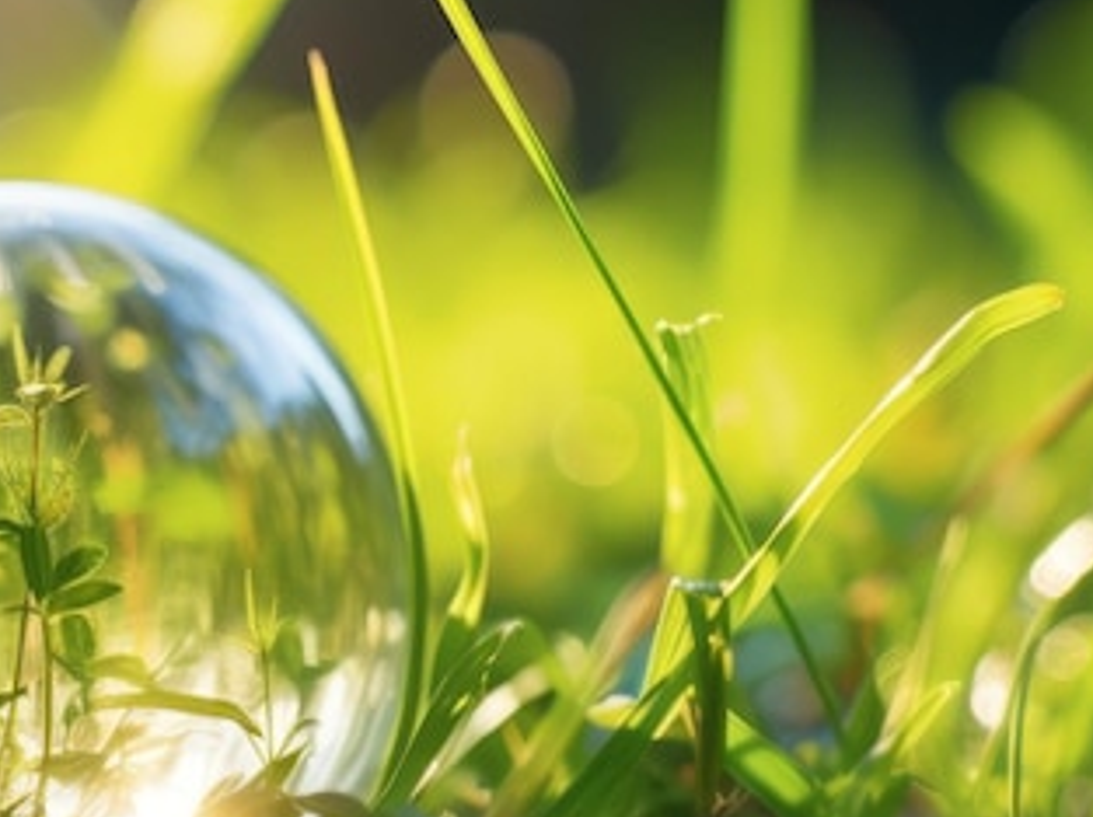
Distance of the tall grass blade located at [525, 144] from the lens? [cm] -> 30cm
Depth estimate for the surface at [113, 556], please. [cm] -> 30cm
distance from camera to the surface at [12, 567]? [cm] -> 30cm
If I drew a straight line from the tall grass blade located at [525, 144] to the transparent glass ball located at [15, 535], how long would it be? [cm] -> 5cm
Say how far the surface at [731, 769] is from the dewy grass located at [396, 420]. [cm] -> 4cm
